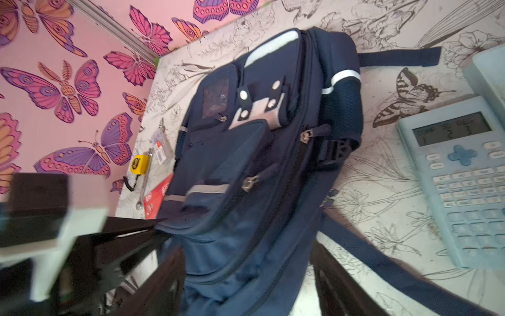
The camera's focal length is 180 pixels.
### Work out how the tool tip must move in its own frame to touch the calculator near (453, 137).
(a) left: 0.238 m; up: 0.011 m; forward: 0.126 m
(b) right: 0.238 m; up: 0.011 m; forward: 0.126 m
(b) right: 0.238 m; up: 0.011 m; forward: 0.126 m

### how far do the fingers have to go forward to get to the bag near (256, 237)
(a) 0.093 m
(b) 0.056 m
(b) 0.056 m

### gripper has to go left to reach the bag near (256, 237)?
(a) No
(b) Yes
(a) No

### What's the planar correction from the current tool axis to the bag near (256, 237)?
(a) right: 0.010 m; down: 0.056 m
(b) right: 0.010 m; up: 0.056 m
(a) right: 0.010 m; down: 0.056 m

